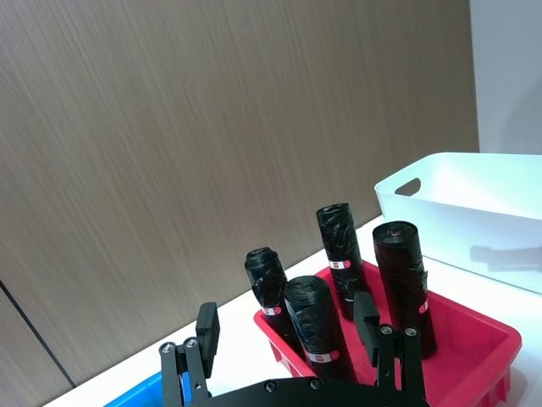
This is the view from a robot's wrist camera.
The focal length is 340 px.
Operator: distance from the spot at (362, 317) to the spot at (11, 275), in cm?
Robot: Estimated: 49.6 cm.
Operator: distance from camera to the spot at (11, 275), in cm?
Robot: 45.3 cm from the camera.
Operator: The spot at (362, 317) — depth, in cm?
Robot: Close to 16.5 cm.
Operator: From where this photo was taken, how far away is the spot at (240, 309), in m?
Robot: I'd say 0.582 m.
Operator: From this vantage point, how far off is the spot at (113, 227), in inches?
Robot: Depth: 19.7 in.
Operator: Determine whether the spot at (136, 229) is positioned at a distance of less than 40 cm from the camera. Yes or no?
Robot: No
